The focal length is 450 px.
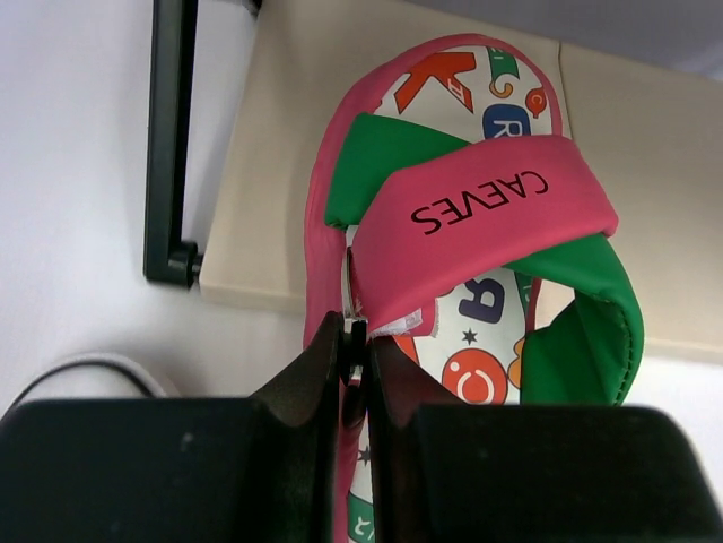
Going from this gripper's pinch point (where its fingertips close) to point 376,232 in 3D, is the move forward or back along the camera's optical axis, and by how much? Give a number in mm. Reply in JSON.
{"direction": "back", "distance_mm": 24}

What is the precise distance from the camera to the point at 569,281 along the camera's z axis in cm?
11.4

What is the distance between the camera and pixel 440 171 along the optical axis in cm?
12.3

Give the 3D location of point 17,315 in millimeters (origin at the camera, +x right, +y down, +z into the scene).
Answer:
(-171, 20, 218)

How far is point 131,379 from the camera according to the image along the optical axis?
0.186 meters

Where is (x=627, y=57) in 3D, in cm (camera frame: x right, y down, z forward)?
(24.4, -19.9, 40.4)

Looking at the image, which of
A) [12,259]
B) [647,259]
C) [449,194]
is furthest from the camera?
[647,259]

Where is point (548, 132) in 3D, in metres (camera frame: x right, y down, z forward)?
(0.072, -0.055, 0.172)

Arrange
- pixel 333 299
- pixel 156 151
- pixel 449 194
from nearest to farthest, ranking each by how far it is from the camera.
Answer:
1. pixel 449 194
2. pixel 333 299
3. pixel 156 151

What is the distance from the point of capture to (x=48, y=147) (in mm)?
255

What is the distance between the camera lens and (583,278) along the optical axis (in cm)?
11.4

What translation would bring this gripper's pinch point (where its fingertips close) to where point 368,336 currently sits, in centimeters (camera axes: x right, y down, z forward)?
(0.5, -0.1, -2.9)

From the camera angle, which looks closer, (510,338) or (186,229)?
(510,338)

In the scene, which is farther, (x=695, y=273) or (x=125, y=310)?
(x=695, y=273)

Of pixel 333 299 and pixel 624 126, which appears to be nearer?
pixel 333 299

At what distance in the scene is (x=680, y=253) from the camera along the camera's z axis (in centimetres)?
29.7

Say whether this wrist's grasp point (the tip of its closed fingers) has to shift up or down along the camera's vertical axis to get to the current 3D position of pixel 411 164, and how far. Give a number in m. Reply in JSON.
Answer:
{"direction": "up", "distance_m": 0.053}

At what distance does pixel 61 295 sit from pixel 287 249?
11.8 centimetres

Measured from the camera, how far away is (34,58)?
0.276 meters

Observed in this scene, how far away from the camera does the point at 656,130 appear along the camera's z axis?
342 mm

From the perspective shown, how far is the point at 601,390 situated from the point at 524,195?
0.234 feet

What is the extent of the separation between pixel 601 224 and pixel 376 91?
99 millimetres

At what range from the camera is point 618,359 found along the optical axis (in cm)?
13.2

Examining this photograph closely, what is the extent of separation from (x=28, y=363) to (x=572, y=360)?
9.41 inches

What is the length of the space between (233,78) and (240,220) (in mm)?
123

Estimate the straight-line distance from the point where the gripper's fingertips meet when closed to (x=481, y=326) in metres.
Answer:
0.046

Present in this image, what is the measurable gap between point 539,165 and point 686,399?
0.253 m
